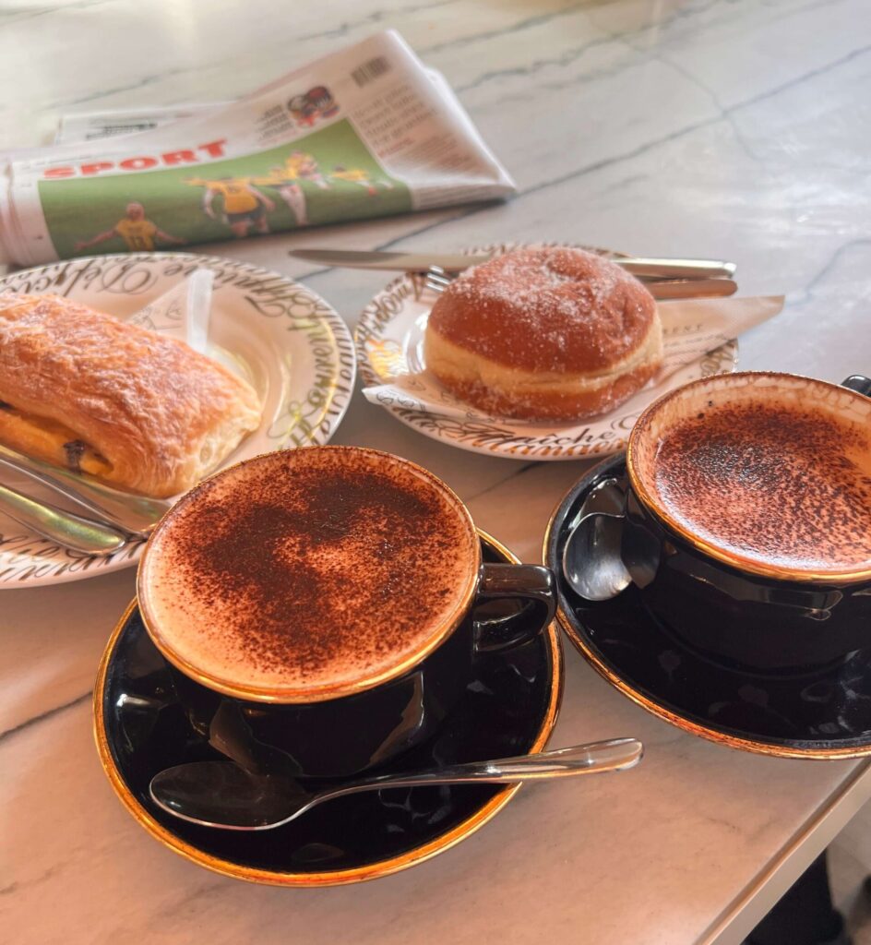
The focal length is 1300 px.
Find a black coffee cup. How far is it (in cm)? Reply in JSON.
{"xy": [379, 697], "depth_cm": 35.3}
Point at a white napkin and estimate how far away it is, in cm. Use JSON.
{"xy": [677, 352], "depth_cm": 56.9}
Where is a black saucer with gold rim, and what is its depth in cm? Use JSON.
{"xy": [340, 821], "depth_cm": 36.5}
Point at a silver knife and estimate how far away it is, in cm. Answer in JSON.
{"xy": [468, 261], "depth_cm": 63.4}
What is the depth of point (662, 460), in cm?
42.2
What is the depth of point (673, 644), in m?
0.412
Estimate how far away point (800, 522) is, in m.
0.398
